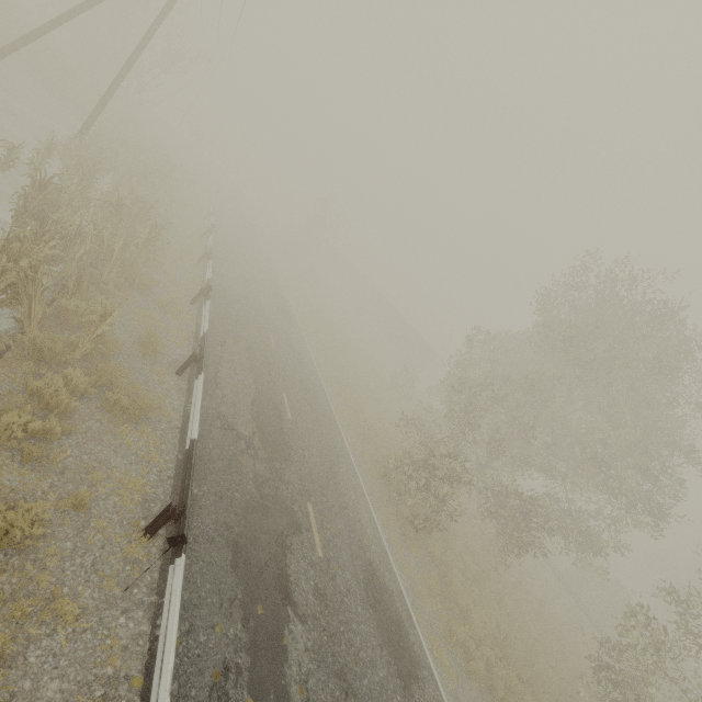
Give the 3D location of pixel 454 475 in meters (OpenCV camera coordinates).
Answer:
(4.22, 5.07, 14.30)

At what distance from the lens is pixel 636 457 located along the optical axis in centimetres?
1462

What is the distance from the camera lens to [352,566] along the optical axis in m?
9.30

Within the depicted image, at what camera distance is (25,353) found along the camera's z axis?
6730mm

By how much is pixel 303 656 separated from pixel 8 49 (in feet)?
72.4

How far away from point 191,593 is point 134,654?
3.47 feet

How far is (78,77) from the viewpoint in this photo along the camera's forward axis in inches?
1143

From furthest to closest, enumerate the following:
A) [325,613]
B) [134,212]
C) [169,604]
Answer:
1. [134,212]
2. [325,613]
3. [169,604]

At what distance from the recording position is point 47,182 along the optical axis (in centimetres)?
964

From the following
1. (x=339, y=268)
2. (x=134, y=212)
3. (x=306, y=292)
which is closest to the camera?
(x=134, y=212)

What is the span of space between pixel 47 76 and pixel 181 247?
17206 mm

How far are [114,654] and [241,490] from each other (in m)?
3.76

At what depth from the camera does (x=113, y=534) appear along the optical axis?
5.72 metres

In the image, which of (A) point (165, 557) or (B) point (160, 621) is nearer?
(B) point (160, 621)

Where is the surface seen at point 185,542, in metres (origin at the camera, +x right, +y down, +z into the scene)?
(-2.40, 2.78, 5.10)

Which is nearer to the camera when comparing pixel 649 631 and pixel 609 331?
pixel 649 631

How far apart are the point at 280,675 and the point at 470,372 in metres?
15.2

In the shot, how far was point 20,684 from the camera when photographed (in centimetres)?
388

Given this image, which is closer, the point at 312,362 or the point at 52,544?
the point at 52,544

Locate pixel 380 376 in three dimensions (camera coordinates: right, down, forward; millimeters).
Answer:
(2782, 2467, 33594)

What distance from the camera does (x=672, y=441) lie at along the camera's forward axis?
14719mm

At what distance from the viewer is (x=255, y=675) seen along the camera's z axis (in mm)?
5551
